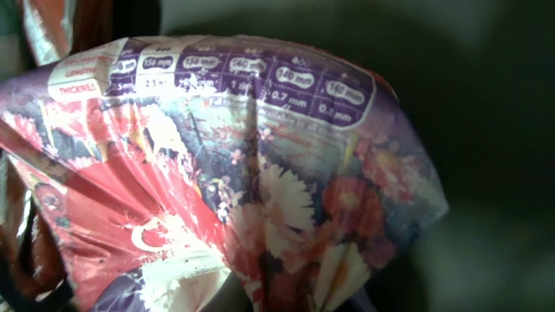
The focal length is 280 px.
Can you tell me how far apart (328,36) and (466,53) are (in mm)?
44

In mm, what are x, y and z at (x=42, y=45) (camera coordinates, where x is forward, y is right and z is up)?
(103, -88, 41)

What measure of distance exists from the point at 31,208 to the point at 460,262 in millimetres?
168

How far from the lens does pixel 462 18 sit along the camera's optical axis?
8.6 centimetres

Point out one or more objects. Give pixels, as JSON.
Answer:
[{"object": "crumpled floral packet", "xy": [260, 191]}]

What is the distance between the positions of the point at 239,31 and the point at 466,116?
0.281 feet

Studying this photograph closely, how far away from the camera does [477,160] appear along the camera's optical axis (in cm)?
9.9

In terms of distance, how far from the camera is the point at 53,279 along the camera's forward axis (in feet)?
0.391

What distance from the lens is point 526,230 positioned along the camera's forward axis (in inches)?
4.01

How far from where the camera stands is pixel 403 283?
0.121 m

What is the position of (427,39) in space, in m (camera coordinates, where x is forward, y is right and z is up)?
(0.090, 0.048, 0.038)

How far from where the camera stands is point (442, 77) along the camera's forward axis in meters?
0.093

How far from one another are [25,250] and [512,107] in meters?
0.185

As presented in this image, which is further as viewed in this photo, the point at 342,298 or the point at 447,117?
the point at 447,117

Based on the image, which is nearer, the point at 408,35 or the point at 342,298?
the point at 342,298

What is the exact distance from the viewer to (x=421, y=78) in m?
0.095

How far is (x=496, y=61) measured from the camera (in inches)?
3.45

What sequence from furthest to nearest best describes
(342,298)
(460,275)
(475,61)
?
1. (460,275)
2. (475,61)
3. (342,298)
